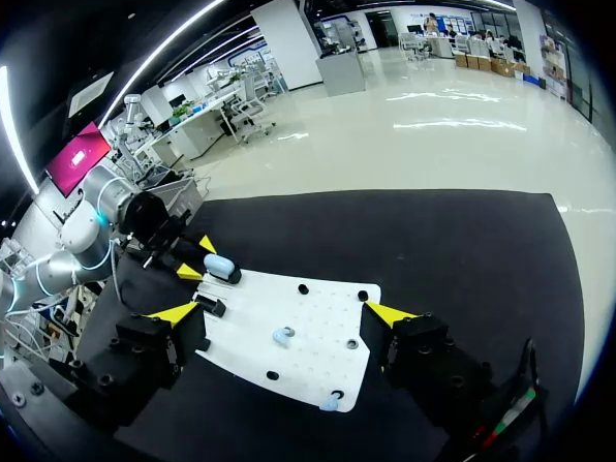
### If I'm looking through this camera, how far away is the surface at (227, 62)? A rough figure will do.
That's 459 centimetres.

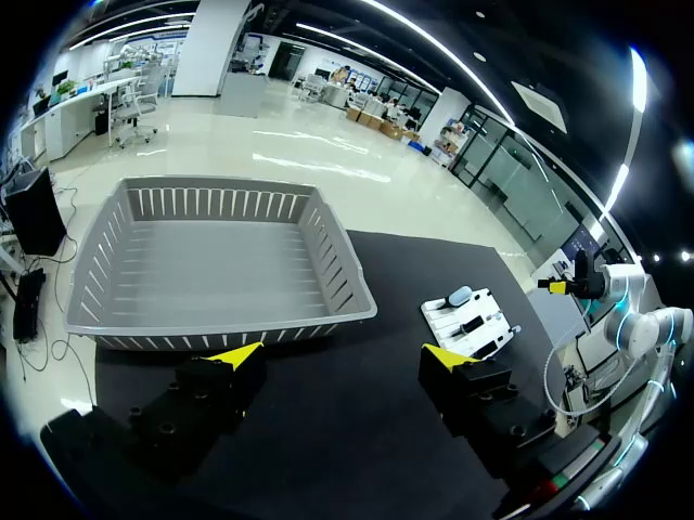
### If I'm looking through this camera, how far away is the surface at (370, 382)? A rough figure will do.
That's 25 centimetres.

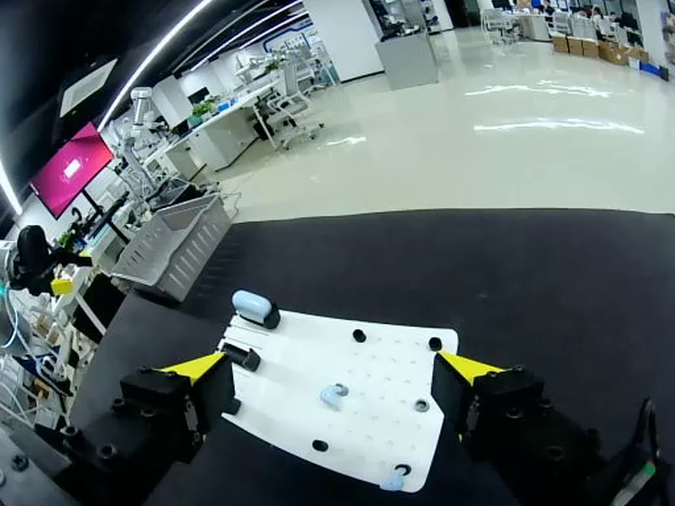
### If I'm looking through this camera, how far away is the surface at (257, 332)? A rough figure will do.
That's 34 centimetres.

